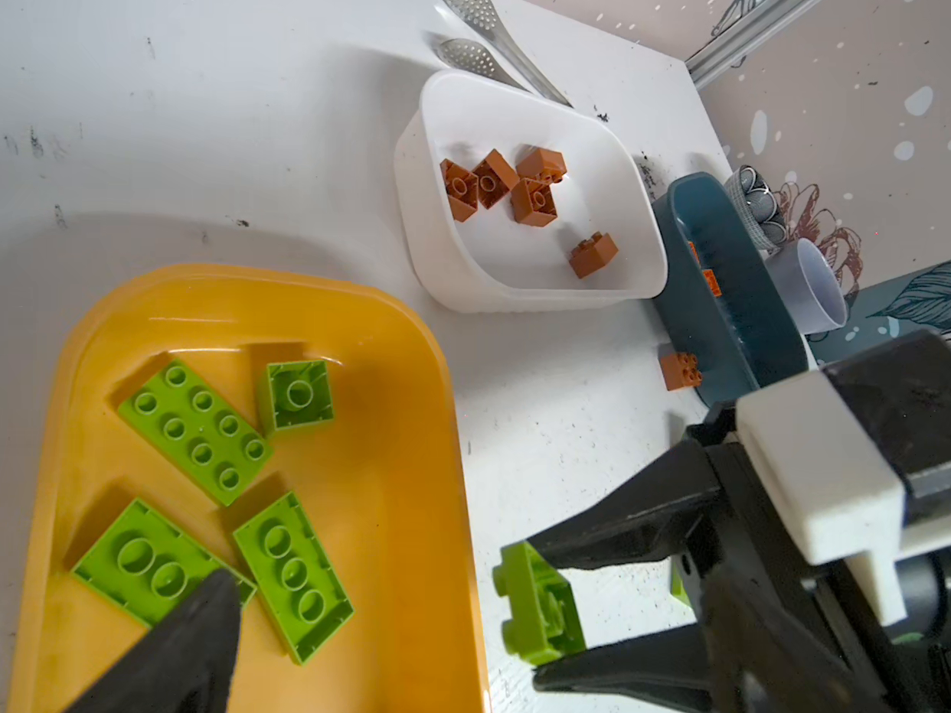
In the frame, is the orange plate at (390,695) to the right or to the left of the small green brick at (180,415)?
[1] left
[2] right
2
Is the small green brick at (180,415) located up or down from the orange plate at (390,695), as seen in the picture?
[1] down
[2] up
2
